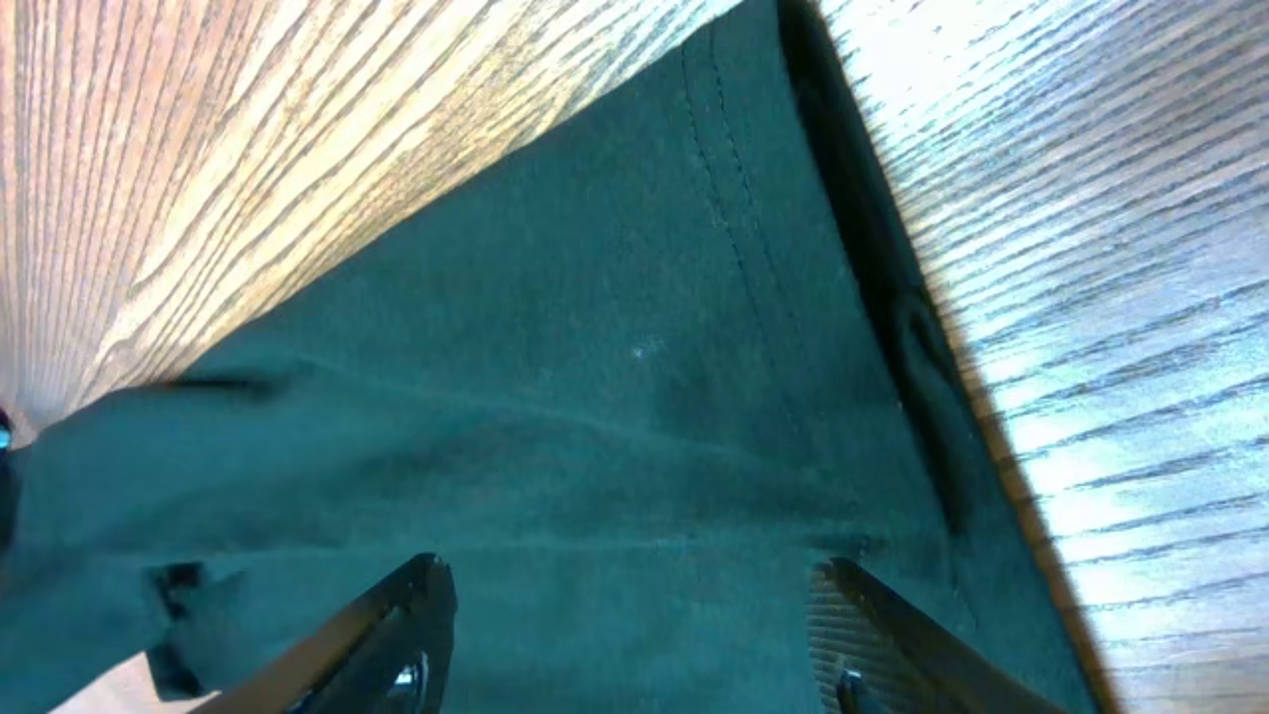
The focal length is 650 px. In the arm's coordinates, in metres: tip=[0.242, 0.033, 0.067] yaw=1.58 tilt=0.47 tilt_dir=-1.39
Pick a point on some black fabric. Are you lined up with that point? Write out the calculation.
Black fabric: at (605, 393)
Going straight down, the gripper lands at: (762, 380)
Error right in the picture ≈ -0.038 m
Error up in the picture ≈ -0.013 m
Picture right, in the arm's axes = (cos(yaw), sin(yaw)) = (cos(1.58), sin(1.58)) = (-0.009, 1.000)
Picture up, in the arm's axes = (-sin(yaw), cos(yaw)) = (-1.000, -0.009)
Move = error right × picture right + error up × picture up = -0.038 × (-0.009, 1.000) + (-0.013) × (-1.000, -0.009) = (0.013, -0.038) m
New position = tip + move = (0.242, 0.033) + (0.013, -0.038) = (0.255, -0.005) m
Distance to move = √(0.013² + (-0.038)²) = 0.040 m
Lined up (within 0.02 m)? 0.040 ≥ 0.02, so no
